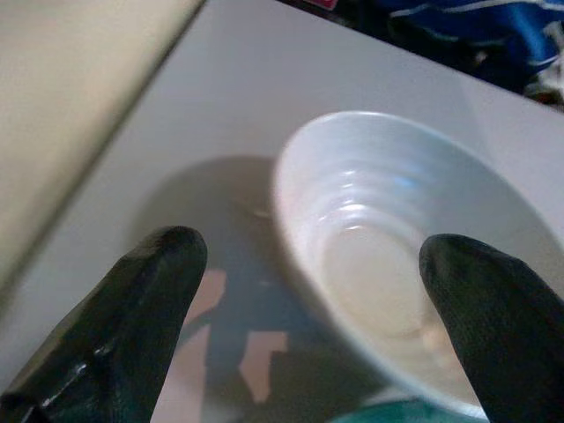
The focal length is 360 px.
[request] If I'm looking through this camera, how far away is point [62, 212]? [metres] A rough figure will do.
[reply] 0.20
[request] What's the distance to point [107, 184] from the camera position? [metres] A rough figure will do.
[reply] 0.22
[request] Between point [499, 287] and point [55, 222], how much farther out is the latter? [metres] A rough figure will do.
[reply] 0.12
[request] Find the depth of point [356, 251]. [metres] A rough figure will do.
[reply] 0.22
